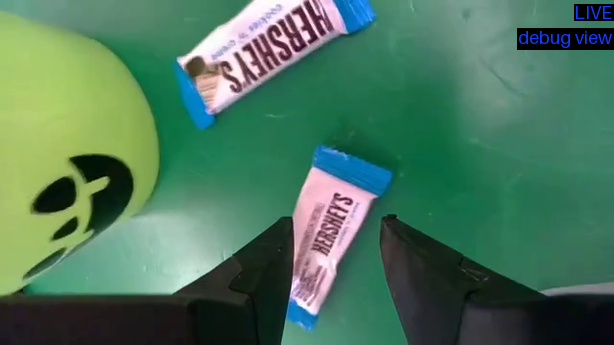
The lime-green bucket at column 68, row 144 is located 11 cm from the end effector's fingertips.
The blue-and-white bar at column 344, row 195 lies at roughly 13 cm from the camera.
